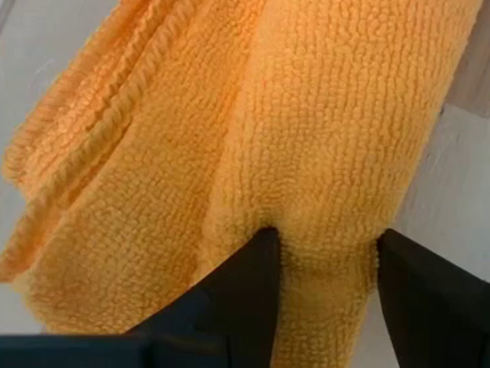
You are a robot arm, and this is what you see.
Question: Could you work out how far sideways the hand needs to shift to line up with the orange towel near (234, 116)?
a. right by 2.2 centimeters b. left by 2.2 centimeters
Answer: b.

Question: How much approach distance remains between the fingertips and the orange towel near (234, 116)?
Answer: 0.8 centimeters

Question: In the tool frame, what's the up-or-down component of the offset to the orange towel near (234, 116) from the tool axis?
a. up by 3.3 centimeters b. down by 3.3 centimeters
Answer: a.

